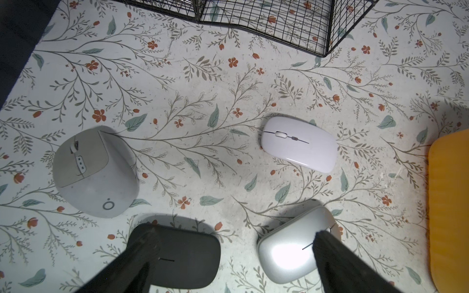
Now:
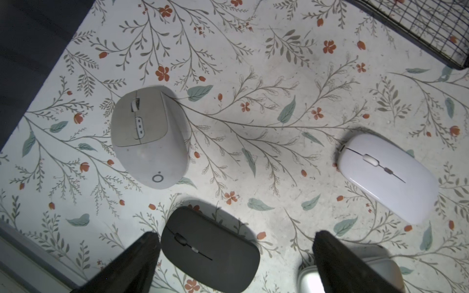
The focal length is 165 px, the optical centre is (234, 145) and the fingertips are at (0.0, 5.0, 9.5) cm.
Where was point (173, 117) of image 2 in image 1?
[115, 149]
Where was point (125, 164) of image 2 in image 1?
[74, 203]
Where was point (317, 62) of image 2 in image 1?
[227, 75]
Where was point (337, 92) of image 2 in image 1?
[248, 93]
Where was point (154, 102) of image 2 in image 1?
[92, 140]
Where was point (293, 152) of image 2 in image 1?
[227, 147]
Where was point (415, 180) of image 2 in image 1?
[316, 139]
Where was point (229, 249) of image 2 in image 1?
[190, 246]
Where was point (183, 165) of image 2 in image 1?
[133, 188]
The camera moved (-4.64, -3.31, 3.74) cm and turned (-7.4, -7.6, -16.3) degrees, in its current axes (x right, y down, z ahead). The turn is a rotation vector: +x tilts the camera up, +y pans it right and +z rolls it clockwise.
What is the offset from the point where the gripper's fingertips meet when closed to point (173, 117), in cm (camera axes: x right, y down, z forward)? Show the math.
Match in image 1: (115, 149)
Lens distortion: small
Without the rotation = (115, 149) rotated by (7.4, 7.6, 16.3) degrees = (150, 100)
Disparity in x = 150 - 173 = -23 px
Pixels from centre = 150 - 234 = -84 px
Depth = (focal length * move right - pixels from centre * move ahead) / disparity = (165 * (-4.64) - (-84) * 3.74) / (-23) = (-765.6 - (-314.16)) / (-23) = -451.44 / (-23) = 19.6 cm
Right of the camera ≈ -7.3 cm
Down from the camera ≈ -3.1 cm
From the fingertips = (right, down, depth) - fingertips = (-7.3, -3.1, 19.6) - (0.0, 5.0, 9.5) = (-7.3, -8.1, 10.1) cm
Between the fingers? no
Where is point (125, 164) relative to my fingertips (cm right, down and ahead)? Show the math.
Match in image 1: (74, 203)
Lens distortion: small, but non-square pixels can throw off triangulation
Estimated depth ≈ 16.7 cm
Right of the camera = (x - centre x) * depth / focal length = (125 - 234) * 16.7 / 165 = -11.0 cm
Down from the camera = (y - centre y) * depth / focal length = (164 - 145) * 16.7 / 165 = 1.9 cm
From the fingertips = (right, down, depth) - fingertips = (-11.0, 1.9, 16.7) - (0.0, 5.0, 9.5) = (-11.0, -3.1, 7.2) cm
Between the fingers? no
